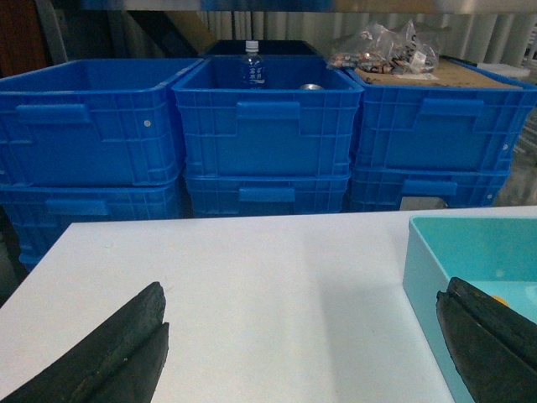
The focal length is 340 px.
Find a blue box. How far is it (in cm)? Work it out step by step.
Pixel: (278, 130)
Edges: (182, 116), (354, 115)
Span in the image = sqrt((354 - 182)**2 + (116 - 115)**2) = 172 px
Actual span ~ 28.8 cm
Depth = focal length * actual span / span in the image = 340 * 28.8 / 172 = 56.9 cm
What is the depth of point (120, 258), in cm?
50.2
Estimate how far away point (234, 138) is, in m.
0.584
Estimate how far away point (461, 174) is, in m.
0.658
